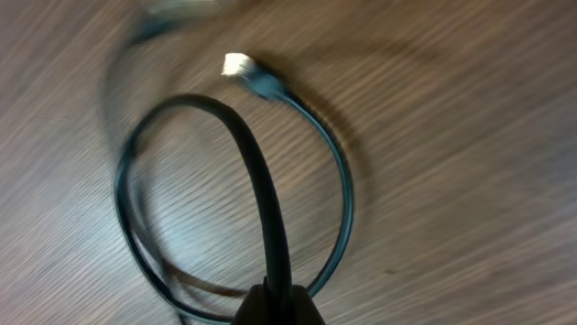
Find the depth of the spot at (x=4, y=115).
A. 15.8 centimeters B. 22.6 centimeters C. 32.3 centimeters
B.
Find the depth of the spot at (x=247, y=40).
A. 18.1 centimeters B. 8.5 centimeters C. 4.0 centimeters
A.
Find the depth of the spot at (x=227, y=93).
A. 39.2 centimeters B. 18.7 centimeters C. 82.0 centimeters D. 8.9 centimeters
B.
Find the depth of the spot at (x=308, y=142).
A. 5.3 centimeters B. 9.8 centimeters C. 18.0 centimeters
C.
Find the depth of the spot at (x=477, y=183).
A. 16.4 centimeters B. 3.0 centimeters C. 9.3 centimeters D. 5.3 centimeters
A.
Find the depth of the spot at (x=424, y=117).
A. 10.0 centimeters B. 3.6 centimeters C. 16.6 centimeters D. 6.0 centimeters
C.
